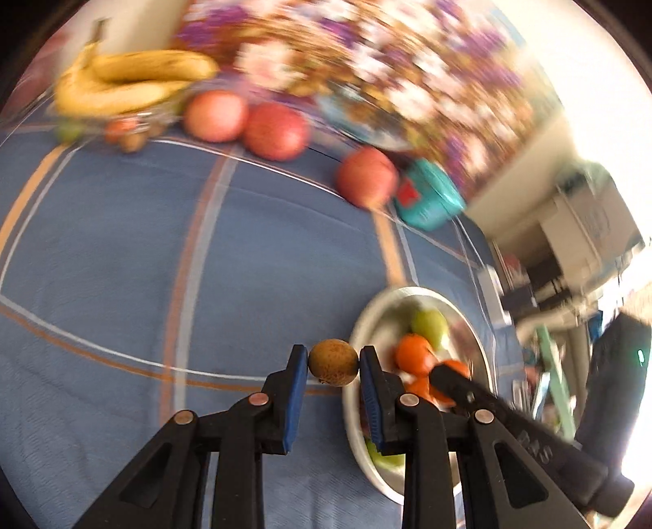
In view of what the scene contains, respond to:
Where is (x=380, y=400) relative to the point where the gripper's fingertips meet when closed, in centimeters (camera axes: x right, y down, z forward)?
(1.8, 0.6, -5.0)

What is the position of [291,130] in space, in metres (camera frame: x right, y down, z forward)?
(-0.043, -0.173, 0.238)

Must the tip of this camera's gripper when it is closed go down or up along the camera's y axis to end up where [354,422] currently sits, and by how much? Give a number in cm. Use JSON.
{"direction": "down", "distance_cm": 5.6}

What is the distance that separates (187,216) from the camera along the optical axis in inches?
7.10

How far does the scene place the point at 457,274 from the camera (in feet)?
1.227

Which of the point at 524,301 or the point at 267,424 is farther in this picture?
the point at 524,301

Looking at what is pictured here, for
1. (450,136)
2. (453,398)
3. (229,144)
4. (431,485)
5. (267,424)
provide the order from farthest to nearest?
(450,136) → (229,144) → (453,398) → (267,424) → (431,485)

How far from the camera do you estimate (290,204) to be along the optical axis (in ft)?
0.805

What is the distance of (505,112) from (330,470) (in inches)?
20.98

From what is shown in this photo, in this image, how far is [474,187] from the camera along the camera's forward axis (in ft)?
1.299

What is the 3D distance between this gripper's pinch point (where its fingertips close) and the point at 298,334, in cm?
6.7

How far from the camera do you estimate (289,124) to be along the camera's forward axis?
9.21 inches

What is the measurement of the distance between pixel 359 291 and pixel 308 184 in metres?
0.141

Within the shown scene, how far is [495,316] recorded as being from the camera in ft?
1.272

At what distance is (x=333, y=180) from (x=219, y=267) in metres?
0.202

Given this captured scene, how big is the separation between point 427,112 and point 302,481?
1.484 ft

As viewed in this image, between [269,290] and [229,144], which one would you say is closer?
[269,290]

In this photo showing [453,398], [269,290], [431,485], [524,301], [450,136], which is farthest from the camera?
[524,301]

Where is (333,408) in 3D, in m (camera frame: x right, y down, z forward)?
(0.003, 0.096, 0.179)

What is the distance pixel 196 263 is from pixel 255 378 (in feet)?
0.316

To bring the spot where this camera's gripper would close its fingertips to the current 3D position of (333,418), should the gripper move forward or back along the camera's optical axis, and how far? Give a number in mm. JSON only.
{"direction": "forward", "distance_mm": 45}

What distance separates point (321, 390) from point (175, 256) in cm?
15.2

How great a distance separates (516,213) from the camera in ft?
1.719

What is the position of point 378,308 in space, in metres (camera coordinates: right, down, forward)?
(0.041, 0.019, 0.205)

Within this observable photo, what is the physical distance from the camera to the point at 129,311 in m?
0.130

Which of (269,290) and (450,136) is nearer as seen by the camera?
(269,290)

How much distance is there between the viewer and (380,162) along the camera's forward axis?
27.0cm
